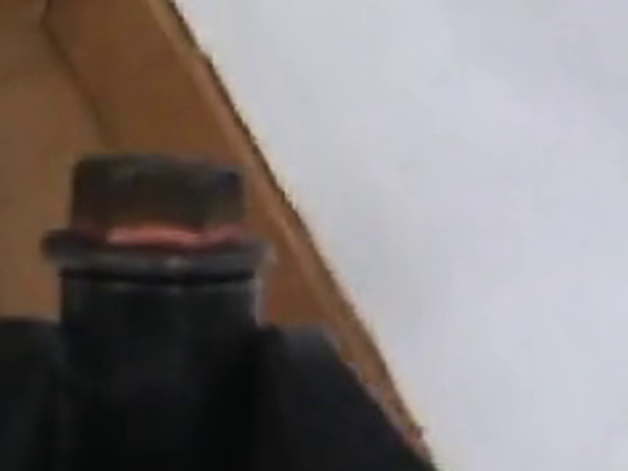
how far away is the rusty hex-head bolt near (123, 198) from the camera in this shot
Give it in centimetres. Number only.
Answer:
11.1
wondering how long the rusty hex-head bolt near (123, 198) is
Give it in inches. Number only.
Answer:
0.6
